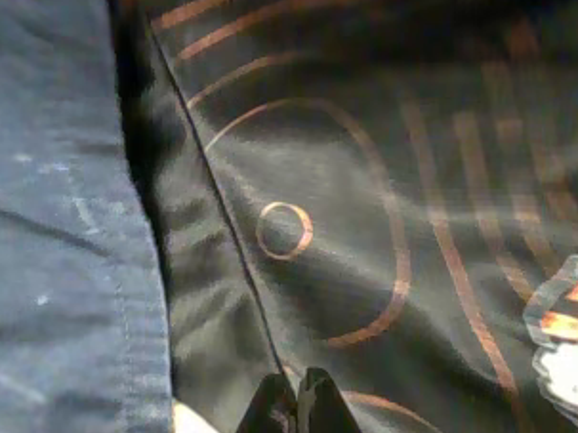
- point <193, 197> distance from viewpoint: 16 cm.
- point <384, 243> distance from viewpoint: 16 cm.
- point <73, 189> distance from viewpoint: 16 cm.
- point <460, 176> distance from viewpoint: 16 cm.
